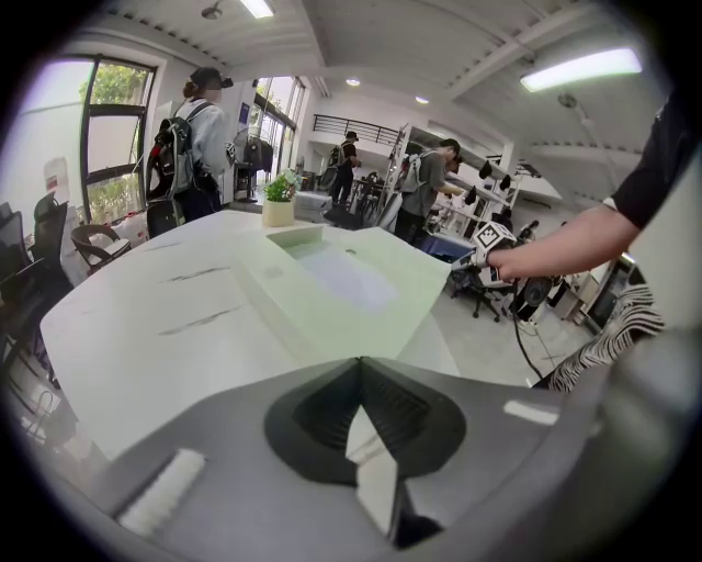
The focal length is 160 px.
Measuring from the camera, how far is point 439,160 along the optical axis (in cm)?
121.0

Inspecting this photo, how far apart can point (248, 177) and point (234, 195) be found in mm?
628

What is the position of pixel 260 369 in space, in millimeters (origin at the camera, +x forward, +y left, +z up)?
(139, 93, -90)

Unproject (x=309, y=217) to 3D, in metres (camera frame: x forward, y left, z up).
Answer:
(2.765, 0.787, 1.080)

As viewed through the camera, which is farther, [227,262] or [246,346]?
[227,262]

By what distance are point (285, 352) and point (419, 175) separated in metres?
1.74

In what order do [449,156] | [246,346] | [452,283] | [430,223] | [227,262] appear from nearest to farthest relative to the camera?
[246,346] → [227,262] → [449,156] → [430,223] → [452,283]

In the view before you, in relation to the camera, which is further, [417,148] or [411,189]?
[417,148]

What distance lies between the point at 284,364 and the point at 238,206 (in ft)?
11.40

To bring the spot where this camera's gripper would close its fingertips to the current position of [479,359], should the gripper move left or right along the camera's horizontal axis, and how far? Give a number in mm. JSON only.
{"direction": "right", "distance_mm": 1075}

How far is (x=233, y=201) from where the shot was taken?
104.55 inches

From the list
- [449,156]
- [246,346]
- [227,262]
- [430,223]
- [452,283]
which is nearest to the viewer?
[246,346]

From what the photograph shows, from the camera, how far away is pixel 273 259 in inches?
8.34

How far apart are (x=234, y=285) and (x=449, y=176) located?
2610 millimetres

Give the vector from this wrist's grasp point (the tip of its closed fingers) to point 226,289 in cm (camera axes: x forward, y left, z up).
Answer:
(10.7, 20.5, 3.7)

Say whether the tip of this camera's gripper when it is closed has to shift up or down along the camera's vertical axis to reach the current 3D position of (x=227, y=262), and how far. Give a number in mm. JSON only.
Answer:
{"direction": "up", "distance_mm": 84}

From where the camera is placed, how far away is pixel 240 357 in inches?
5.57

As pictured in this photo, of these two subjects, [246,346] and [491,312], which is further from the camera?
[491,312]

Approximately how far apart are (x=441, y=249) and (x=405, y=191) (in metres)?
0.68

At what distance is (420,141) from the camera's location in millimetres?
1876

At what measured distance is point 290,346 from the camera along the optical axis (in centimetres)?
15.7

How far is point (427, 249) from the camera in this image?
1.58 meters

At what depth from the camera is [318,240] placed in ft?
1.36

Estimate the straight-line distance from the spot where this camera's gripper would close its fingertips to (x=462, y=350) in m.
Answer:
1.53

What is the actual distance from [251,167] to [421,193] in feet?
12.32

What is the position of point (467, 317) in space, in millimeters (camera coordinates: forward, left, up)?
(1613, -1271, -438)

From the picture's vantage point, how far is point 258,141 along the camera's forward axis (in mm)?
2853
